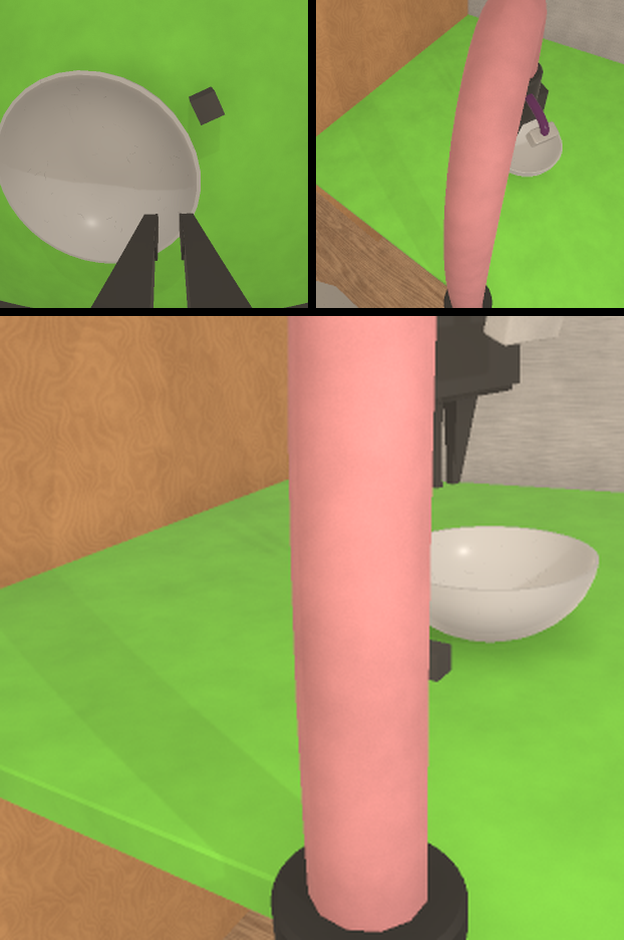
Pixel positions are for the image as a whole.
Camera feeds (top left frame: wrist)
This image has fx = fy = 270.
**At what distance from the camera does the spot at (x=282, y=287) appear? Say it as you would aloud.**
thirty-three centimetres

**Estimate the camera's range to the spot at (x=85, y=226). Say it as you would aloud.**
twenty-six centimetres

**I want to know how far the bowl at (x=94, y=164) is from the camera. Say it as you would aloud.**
twenty-seven centimetres

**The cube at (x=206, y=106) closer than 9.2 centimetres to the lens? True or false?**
false

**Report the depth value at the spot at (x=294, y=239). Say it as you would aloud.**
twenty-nine centimetres

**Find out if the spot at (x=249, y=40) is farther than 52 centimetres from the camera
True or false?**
false

